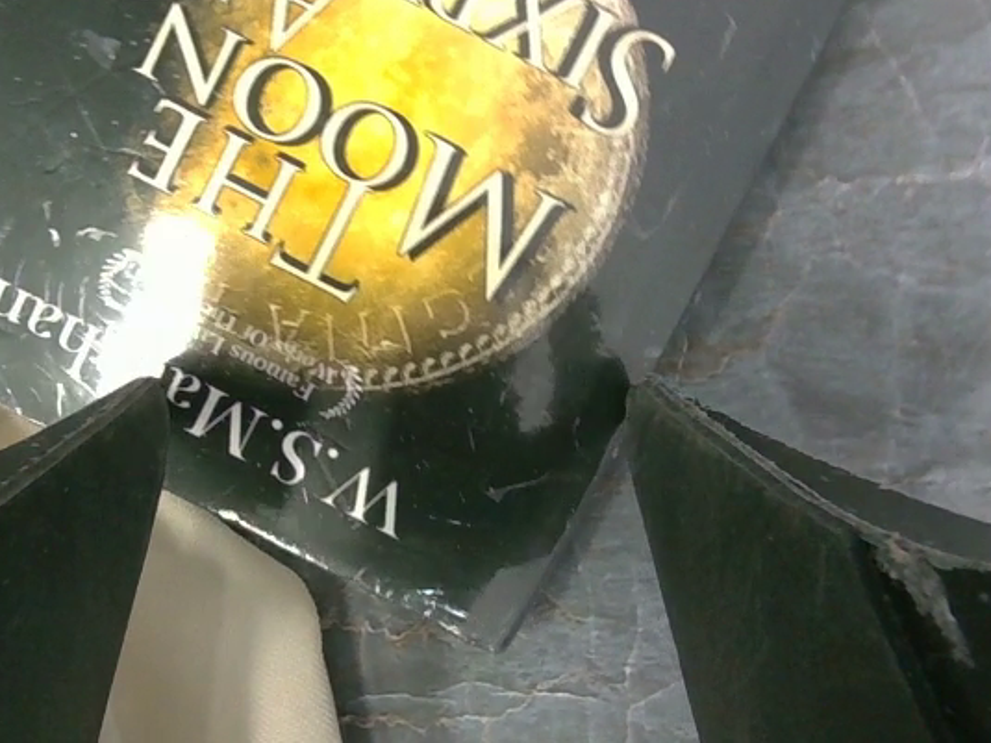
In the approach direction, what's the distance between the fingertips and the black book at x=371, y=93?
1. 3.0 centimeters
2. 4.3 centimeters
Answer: 2.
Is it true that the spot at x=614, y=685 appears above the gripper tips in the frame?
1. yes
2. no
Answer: 2.
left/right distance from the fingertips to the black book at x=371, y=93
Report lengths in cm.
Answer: Left 0.4 centimeters
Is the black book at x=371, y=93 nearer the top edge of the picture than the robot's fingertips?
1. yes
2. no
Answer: 1.
